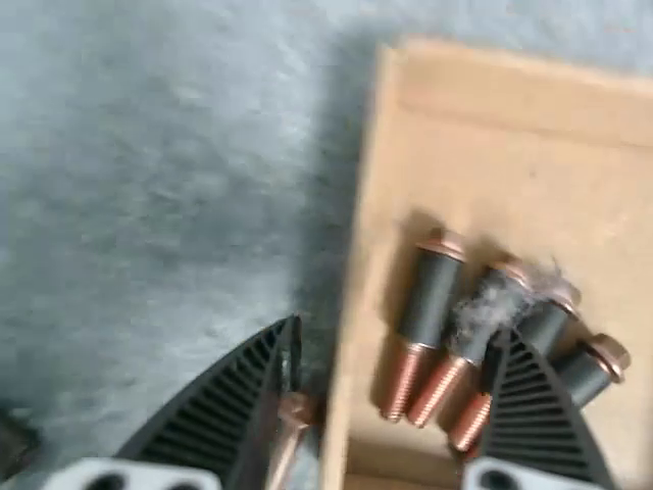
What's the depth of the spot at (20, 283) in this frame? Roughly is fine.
18 cm.
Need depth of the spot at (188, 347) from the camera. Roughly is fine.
18 cm.
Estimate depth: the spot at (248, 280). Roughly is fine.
19 cm.
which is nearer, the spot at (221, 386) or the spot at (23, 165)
The spot at (221, 386).
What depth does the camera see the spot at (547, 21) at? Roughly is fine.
20 cm.
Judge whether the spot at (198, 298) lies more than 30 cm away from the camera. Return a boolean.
False
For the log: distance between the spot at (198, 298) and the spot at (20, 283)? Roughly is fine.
7 cm.
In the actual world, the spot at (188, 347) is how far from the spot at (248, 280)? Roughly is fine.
4 cm.
